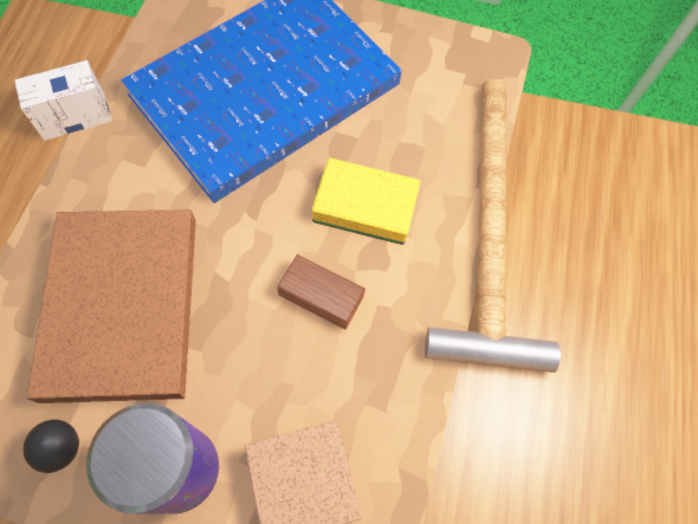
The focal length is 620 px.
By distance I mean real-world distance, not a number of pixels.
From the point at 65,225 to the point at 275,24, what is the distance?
29.6 cm

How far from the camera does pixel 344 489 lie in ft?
1.56

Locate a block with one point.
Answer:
(321, 291)

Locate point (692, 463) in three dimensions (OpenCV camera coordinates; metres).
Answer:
(0.285, 0.166, 0.524)

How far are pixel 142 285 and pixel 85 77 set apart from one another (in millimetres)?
209

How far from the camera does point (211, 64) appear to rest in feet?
2.05

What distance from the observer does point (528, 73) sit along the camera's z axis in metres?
1.63

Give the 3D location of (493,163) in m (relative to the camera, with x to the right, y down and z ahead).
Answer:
(0.138, -0.094, 0.593)

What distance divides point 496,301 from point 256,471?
0.798 ft

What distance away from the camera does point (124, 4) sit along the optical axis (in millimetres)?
1666

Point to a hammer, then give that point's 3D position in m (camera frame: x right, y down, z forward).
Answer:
(492,264), at (0.127, 0.002, 0.554)

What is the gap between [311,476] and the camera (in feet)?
1.57

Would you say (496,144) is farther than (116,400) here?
Yes

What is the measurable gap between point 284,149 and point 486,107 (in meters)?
0.21

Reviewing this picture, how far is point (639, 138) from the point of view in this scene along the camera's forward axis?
64.3 centimetres

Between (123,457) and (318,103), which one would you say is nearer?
(123,457)

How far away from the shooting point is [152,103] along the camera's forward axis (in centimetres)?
60.5

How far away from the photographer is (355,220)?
563 mm

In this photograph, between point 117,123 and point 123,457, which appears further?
point 117,123

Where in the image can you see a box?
(302, 483)
